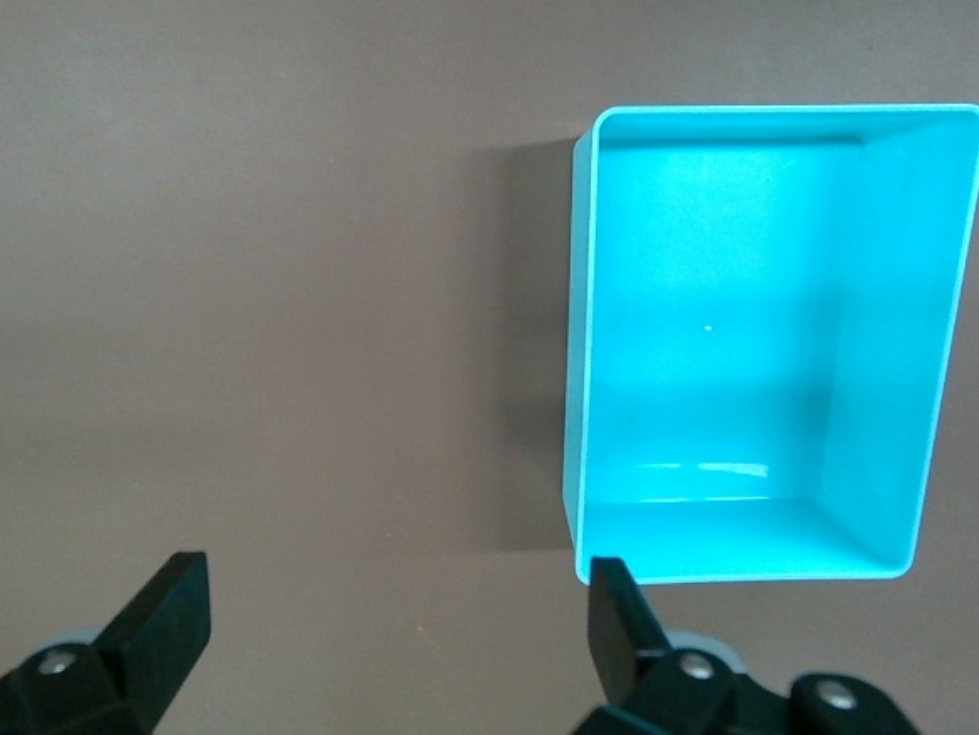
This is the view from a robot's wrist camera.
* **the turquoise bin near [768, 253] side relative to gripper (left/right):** right
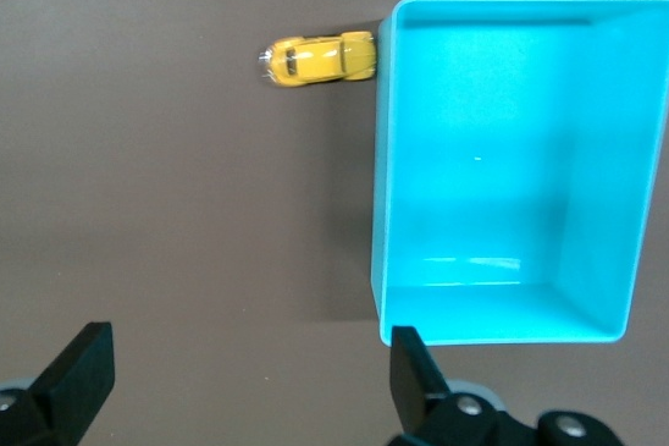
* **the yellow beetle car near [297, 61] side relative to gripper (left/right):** right
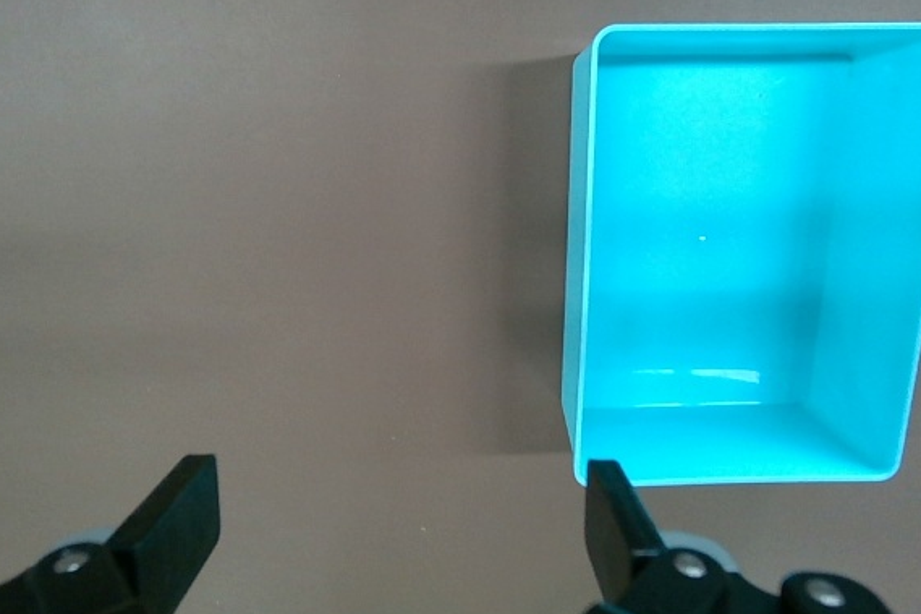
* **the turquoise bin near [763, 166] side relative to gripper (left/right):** right
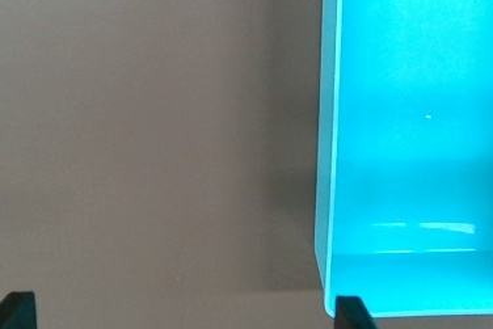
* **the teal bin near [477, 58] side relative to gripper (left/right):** right
